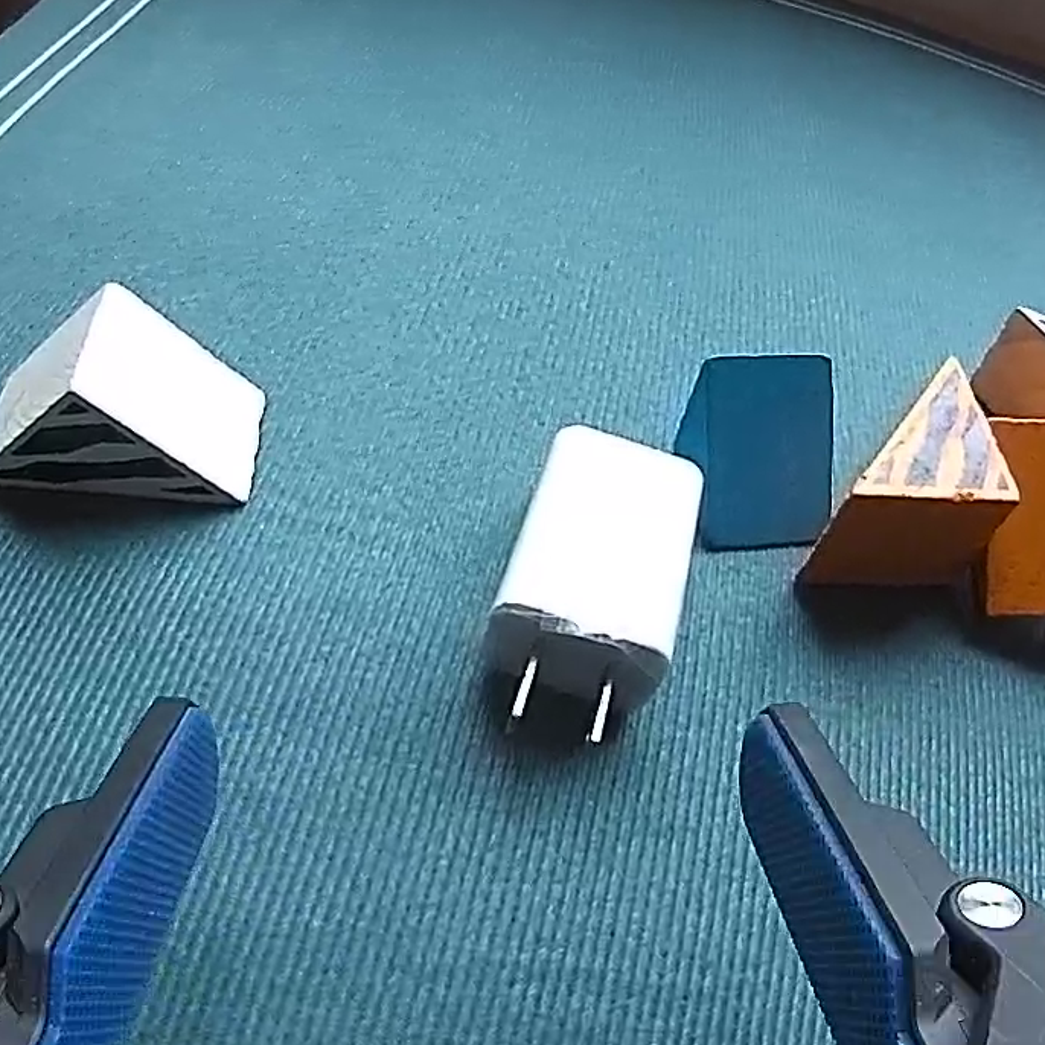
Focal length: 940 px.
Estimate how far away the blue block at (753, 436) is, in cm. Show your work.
Actual span: about 4.0 cm
Edge pixels: (753, 355), (753, 550)
Span in the image = 550 - 355 = 195 px
Distance = focal length * actual span / span in the image = 940 * 4.0 / 195 = 19.3 cm
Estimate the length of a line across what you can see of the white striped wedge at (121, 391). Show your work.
Actual span: about 4.0 cm
Edge pixels: (112, 496), (130, 291)
Span in the image = sqrt((130 - 112)^2 + (496 - 291)^2) = 206 px
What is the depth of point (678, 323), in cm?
22.9
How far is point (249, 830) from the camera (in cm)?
13.7
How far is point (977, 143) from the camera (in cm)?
33.4
